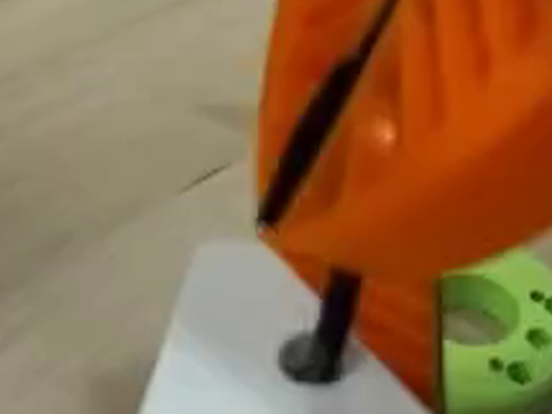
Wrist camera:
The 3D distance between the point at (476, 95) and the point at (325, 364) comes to 3.9 centimeters.
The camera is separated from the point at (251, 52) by 53.1 centimeters.
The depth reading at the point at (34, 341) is 37.1 centimeters.
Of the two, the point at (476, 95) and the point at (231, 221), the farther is the point at (231, 221).
